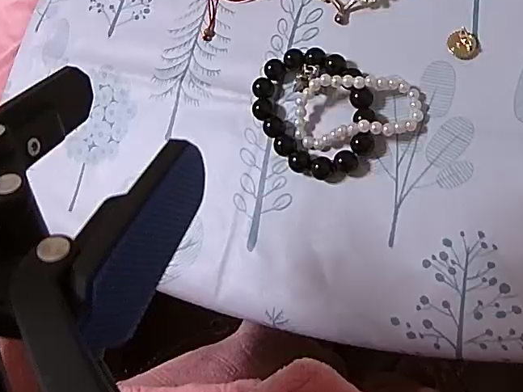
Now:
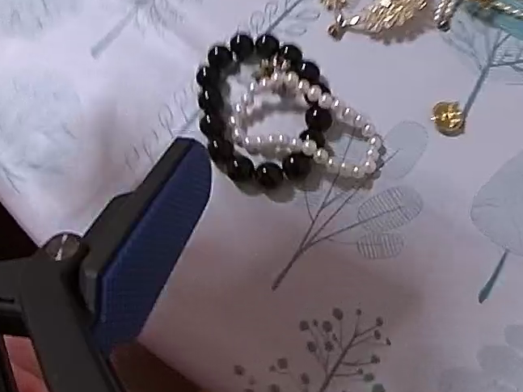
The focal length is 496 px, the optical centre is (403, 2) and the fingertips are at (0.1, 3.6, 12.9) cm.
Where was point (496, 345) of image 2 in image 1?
out of view
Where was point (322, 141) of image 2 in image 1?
[372, 114]
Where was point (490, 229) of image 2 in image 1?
out of view
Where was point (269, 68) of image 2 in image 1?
[304, 78]
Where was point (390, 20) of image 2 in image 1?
out of view
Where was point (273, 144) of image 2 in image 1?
[337, 136]
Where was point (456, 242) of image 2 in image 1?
[513, 144]
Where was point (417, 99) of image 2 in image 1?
[432, 40]
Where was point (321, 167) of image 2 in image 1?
[380, 135]
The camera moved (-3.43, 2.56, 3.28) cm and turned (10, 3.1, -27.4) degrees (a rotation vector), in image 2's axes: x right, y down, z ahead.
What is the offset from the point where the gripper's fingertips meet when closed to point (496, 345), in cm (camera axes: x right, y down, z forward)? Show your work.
Same point in image 1: out of view, so can't triangulate
Estimated depth ≈ 20.3 cm
Right of the camera ≈ 4.7 cm
Down from the camera ≈ 17.3 cm
Offset = (right, down, depth) - fingertips = (4.7, 17.3, 20.3) - (0.1, 3.6, 12.9) = (4.6, 13.7, 7.4) cm
Between the fingers? no
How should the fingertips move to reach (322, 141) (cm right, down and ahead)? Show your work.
Same point in image 1: (372, 114)
Lens distortion: small
With the camera's turn undone = (372, 114) rotated by (-10, -3.1, 27.4) degrees = (271, 172)
Shift in x = 271 - 322 = -51 px
Pixels from centre = 271 - 403 = -132 px
Depth = (focal length × move right - pixels from centre × move ahead) / shift = (496 × (-3.43) - (-132) × 3.28) / (-51) = (-1701.28 - (-432.96)) / (-51) = -1268.32 / (-51) = 24.9 cm
Right of the camera ≈ -4.2 cm
Down from the camera ≈ 7.2 cm
Offset = (right, down, depth) - fingertips = (-4.2, 7.2, 24.9) - (0.1, 3.6, 12.9) = (-4.3, 3.6, 12.0) cm
Between the fingers? no
